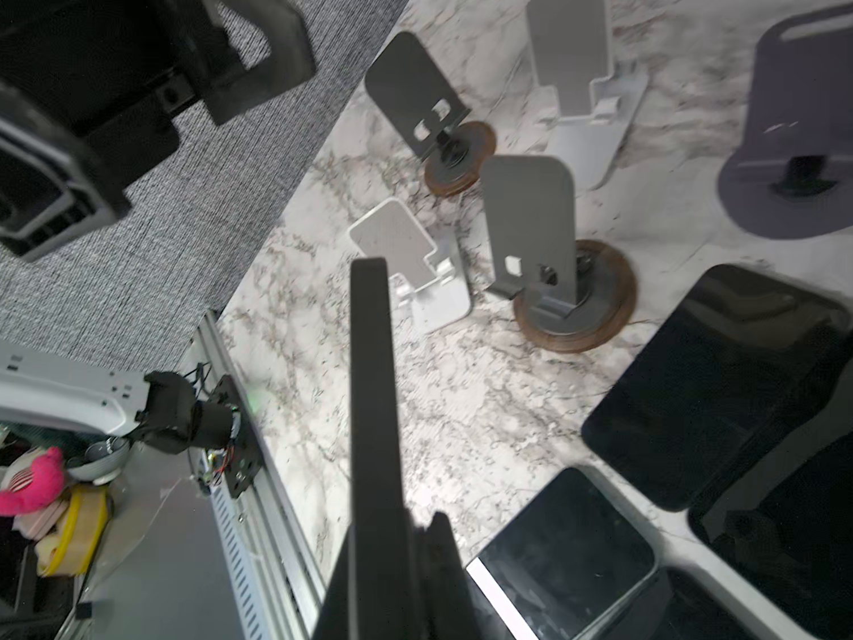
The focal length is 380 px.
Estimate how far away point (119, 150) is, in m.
0.14
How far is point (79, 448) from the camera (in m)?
0.83
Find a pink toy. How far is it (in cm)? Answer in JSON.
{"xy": [38, 485], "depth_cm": 72.2}
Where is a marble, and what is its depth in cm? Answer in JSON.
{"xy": [498, 400], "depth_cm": 33.0}
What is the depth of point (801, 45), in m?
0.18
